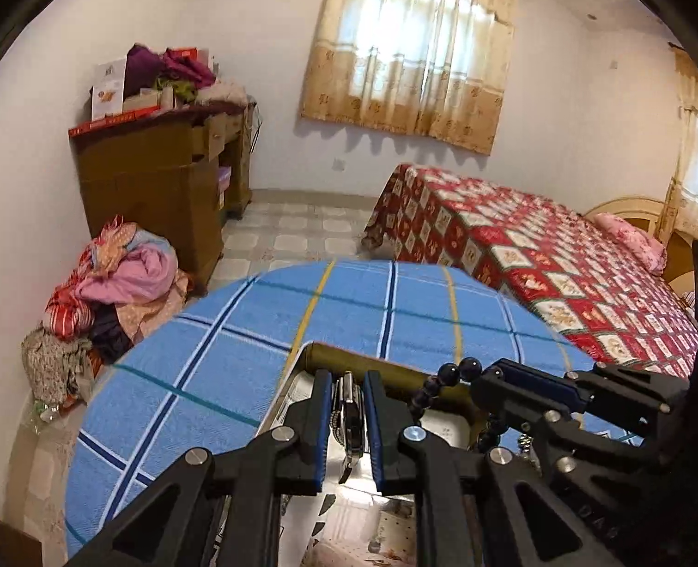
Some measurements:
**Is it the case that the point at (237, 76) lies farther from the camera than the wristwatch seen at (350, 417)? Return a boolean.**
True

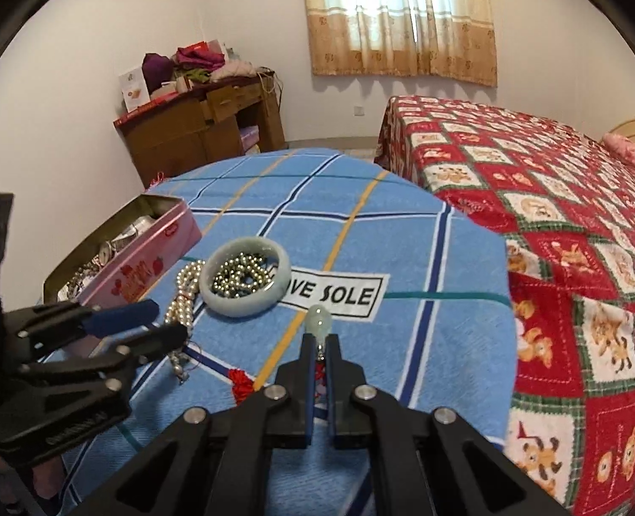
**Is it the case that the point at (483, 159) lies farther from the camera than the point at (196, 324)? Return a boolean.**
True

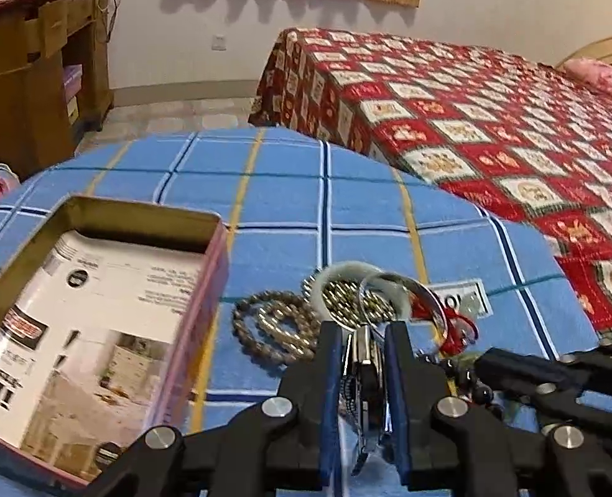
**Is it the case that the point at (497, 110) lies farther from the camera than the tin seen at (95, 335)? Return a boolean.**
True

